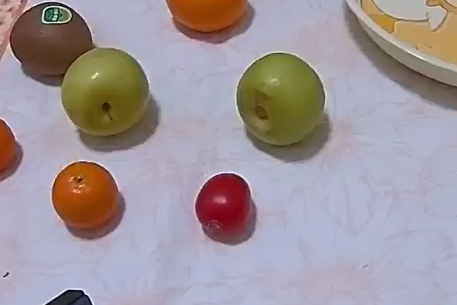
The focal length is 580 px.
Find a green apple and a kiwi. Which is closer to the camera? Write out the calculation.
Green apple: at (281, 99), depth ≈ 32.0 cm
Kiwi: at (48, 36), depth ≈ 36.4 cm
Comparison: 32.0 < 36.4
Closer to the camera: green apple
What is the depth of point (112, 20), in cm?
42.4
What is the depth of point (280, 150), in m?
0.35
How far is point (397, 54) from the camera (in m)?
0.37
